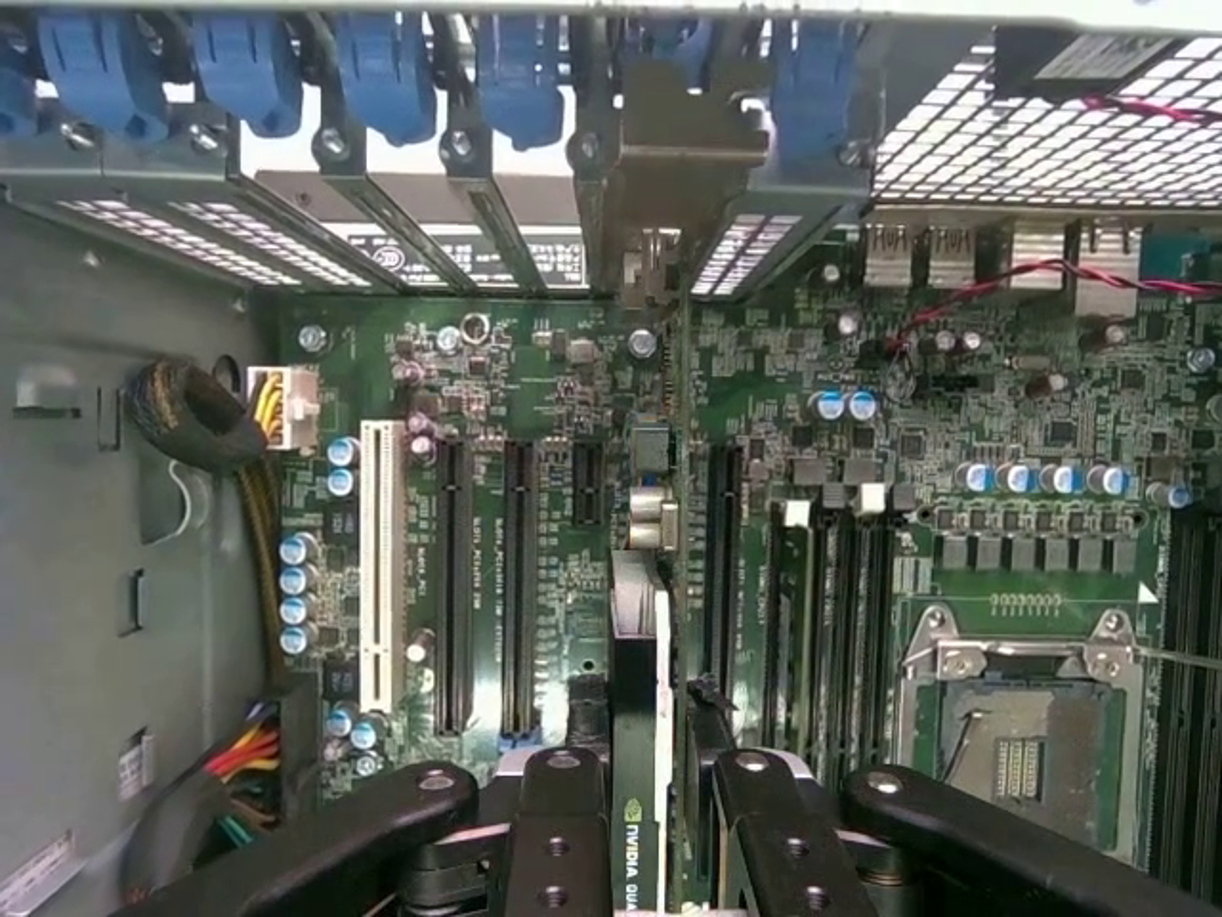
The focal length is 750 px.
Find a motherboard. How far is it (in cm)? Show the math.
Position in the image: (913, 553)
Opposite edges: (283, 523), (1172, 581)
Apparent size = sqrt((1172 - 283)**2 + (581 - 523)**2) = 891 px
True size ~ 27.6 cm
Depth = focal length * true size / apparent size = 750 * 27.6 / 891 = 23.2 cm
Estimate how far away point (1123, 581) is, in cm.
23.0
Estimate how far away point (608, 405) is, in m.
0.229
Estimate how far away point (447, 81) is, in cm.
11.3
